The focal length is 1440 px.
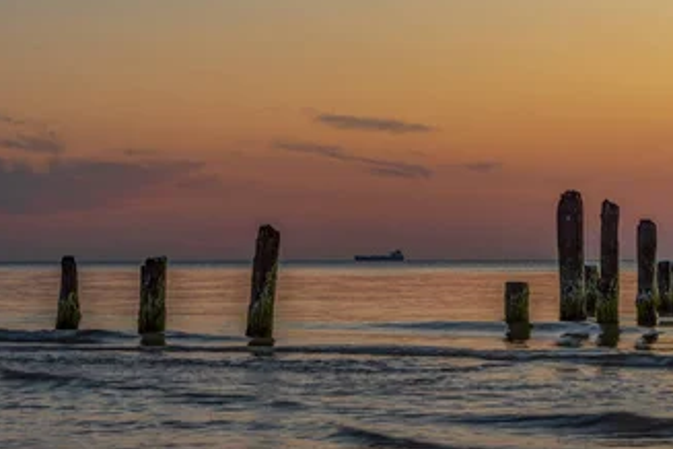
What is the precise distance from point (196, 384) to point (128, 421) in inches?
204

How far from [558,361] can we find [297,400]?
7615 mm

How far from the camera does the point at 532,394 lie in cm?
1915

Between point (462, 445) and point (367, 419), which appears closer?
point (462, 445)

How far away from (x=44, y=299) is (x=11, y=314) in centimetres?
1361

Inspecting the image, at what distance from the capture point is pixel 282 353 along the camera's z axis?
94.0ft

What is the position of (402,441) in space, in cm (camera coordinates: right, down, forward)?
(66, 218, 1438)

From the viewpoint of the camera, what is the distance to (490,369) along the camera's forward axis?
23.7 m

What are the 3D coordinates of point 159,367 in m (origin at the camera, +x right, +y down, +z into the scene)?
(-3.07, 2.49, 25.14)

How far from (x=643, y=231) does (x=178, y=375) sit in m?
19.6

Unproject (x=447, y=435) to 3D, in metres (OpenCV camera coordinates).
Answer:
(1.16, 2.21, 14.96)

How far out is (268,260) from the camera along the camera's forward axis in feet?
110

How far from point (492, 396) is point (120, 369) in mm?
7884

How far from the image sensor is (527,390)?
1978cm

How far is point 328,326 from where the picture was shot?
39.7 m

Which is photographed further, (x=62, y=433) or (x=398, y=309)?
(x=398, y=309)

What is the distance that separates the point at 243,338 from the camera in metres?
34.3

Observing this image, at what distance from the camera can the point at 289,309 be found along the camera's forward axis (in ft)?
168

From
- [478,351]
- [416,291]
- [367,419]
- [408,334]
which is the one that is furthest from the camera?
[416,291]

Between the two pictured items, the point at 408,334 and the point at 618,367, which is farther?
the point at 408,334

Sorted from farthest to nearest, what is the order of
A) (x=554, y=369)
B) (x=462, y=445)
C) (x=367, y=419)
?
(x=554, y=369), (x=367, y=419), (x=462, y=445)

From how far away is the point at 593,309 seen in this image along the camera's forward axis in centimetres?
4271

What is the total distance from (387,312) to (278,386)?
26623 mm
